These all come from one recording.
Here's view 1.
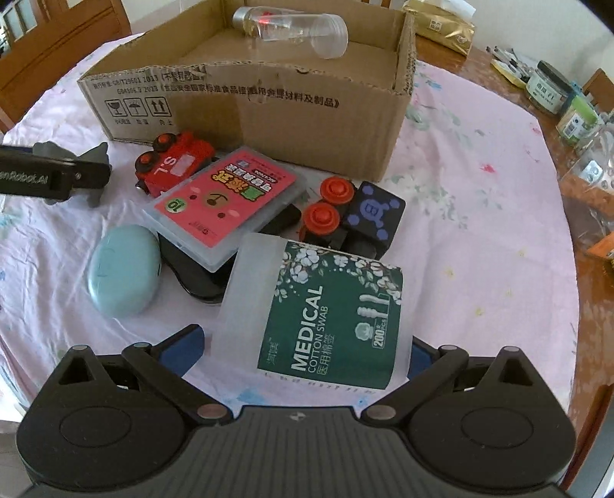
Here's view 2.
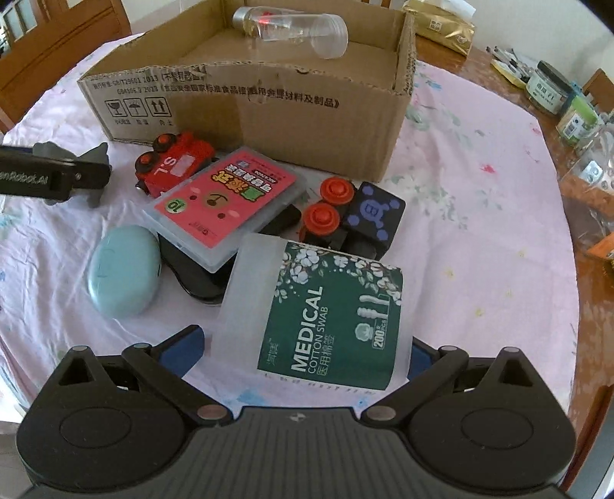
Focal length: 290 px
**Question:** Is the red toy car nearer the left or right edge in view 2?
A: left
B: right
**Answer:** A

